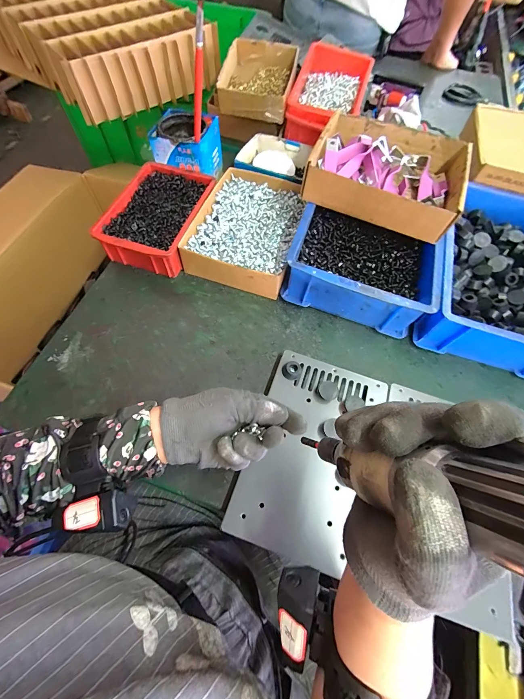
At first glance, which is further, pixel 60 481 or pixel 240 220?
pixel 240 220

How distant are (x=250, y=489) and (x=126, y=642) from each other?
15.5 cm

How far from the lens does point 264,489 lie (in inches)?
12.86

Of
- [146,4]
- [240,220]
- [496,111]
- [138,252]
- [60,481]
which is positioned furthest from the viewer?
[146,4]

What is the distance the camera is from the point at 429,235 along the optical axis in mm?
413

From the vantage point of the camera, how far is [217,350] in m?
0.412

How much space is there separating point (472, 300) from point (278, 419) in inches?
14.51

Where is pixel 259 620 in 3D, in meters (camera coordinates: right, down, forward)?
(-0.003, 0.315, 0.340)

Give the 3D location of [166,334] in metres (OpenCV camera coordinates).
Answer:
(-0.140, -0.022, 0.427)

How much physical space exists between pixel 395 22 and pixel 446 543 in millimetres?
1378

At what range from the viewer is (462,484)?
11.4 cm

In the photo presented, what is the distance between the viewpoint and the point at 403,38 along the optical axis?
125.0 centimetres

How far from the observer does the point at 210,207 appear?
48.3 cm

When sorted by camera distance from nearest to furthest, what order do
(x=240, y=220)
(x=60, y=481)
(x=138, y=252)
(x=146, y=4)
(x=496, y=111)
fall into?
(x=60, y=481), (x=138, y=252), (x=240, y=220), (x=496, y=111), (x=146, y=4)

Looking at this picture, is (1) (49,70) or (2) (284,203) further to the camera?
(1) (49,70)

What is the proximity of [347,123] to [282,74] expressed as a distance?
0.258 metres

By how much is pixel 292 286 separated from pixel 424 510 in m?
0.358

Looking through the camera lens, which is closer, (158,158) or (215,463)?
(215,463)

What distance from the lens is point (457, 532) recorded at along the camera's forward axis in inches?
4.10

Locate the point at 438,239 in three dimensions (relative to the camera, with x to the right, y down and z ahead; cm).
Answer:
(25.3, -15.7, 41.7)

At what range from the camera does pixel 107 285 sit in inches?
17.94

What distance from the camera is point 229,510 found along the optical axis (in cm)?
31.6

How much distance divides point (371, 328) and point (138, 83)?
0.647 metres
